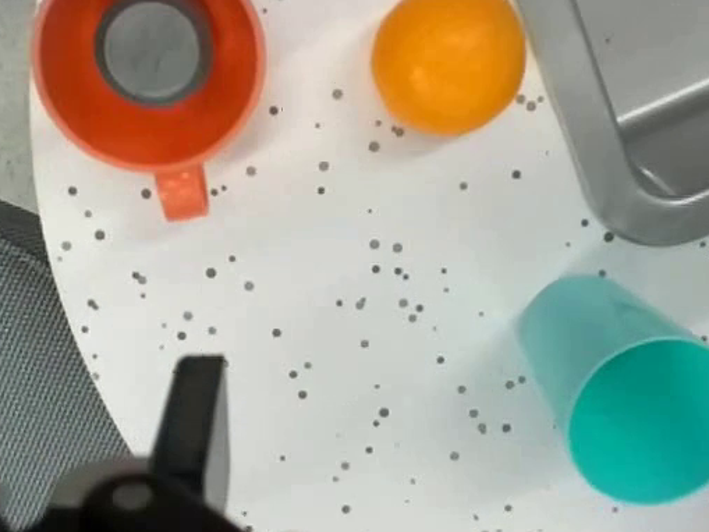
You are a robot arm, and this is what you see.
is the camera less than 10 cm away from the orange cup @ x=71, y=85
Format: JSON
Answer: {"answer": false}
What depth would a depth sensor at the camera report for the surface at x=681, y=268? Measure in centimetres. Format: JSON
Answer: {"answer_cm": 32.8}
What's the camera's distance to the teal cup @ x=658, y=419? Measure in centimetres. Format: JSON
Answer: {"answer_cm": 27.8}
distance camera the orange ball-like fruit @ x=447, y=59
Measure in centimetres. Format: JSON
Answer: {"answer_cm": 26.6}
